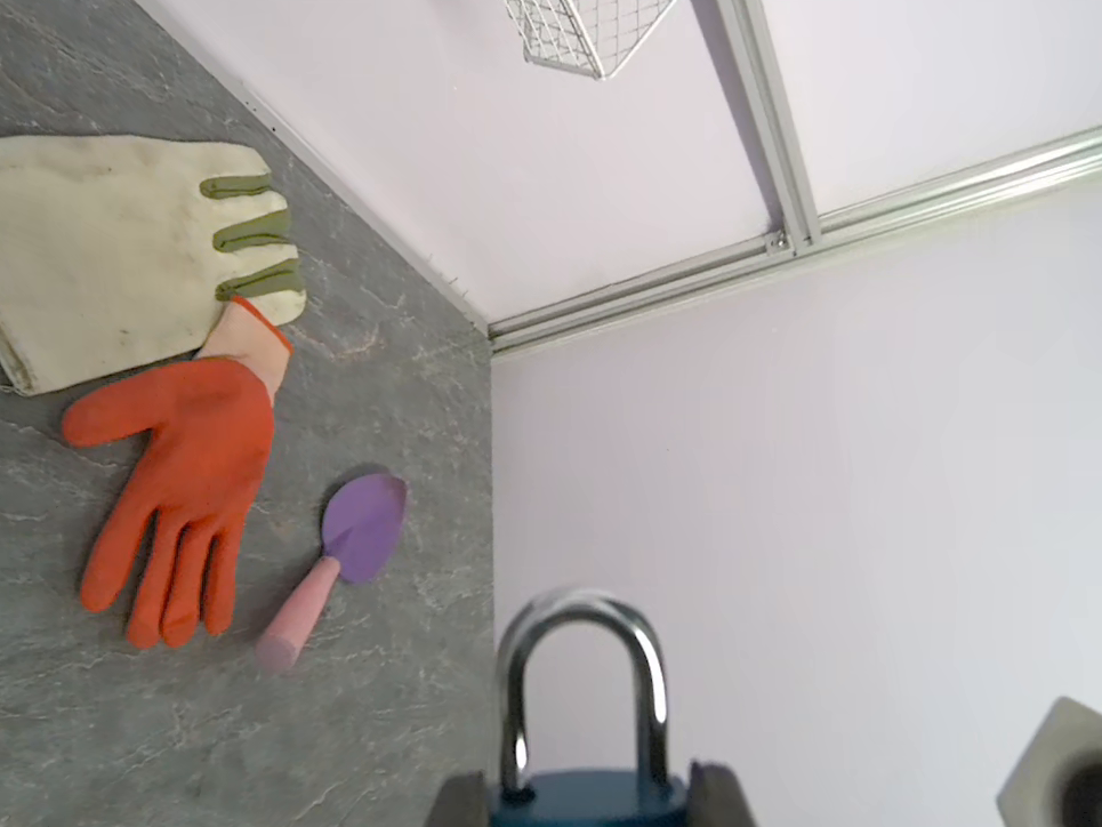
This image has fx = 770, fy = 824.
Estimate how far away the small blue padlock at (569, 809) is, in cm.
8.4
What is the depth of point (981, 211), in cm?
81.0
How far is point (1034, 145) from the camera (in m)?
0.780
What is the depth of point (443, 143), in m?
0.726
